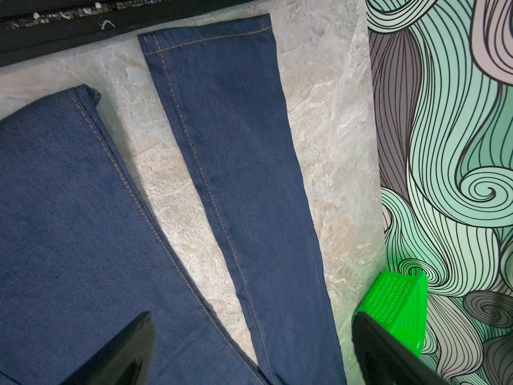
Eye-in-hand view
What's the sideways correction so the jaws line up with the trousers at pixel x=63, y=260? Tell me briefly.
For the trousers: 16.3 cm left.
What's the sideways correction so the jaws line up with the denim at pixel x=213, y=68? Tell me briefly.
For the denim at pixel x=213, y=68: 4.0 cm left.
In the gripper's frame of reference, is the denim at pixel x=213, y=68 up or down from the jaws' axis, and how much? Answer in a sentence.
Move 10.0 cm up.
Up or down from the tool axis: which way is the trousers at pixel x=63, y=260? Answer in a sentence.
It's down.
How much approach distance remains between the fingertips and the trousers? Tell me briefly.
Something like 8.6 cm.
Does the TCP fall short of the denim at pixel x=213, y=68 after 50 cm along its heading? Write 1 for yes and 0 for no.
0
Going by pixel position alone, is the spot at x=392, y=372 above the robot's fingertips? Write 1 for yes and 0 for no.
0.
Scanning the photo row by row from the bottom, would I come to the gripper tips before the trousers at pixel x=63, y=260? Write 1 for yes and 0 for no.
1.
